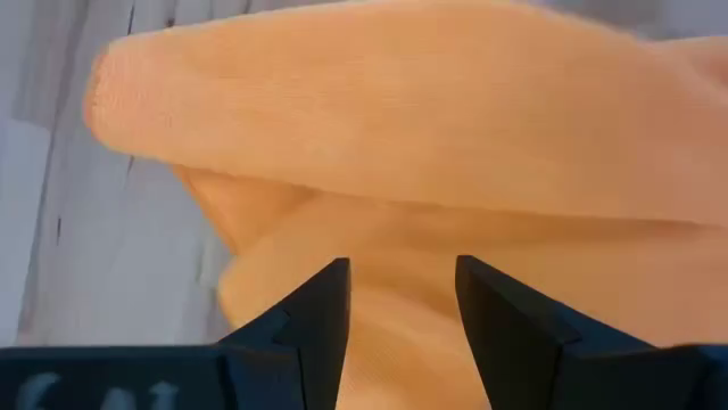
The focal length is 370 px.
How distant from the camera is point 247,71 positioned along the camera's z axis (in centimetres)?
15.2

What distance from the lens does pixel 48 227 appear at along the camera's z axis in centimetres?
19.3

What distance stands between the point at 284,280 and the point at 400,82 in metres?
0.10

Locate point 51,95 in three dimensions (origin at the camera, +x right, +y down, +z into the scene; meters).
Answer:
(-0.162, -0.058, 0.187)

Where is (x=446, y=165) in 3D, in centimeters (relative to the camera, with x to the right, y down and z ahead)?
(3.4, -1.8, 15.8)

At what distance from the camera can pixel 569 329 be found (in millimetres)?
62

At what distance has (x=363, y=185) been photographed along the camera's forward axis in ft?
0.53

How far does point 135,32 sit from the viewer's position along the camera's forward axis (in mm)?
182

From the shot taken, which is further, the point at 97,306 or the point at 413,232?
the point at 97,306

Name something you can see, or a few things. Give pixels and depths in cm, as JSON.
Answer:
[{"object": "orange towel", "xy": [455, 170], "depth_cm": 15.8}]

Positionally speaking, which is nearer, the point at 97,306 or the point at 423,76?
the point at 423,76

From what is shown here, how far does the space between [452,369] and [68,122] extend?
227 mm

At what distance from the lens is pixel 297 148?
6.19 inches

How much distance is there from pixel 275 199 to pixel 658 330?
0.18 m

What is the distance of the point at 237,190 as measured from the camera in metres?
0.18

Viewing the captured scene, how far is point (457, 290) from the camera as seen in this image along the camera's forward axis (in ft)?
0.34

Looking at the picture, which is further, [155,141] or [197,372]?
[155,141]

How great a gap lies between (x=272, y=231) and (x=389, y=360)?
8.2 centimetres
